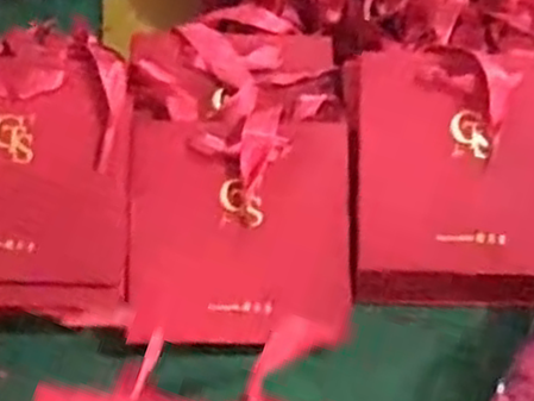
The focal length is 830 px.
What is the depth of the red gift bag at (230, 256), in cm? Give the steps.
Edges: (188, 125), (188, 344)
Physical size ≈ 13.8 cm
Apparent size = 344 - 125 = 219 px
Distance = focal length · physical size / apparent size = 830 · 13.8 / 219 = 52.3 cm
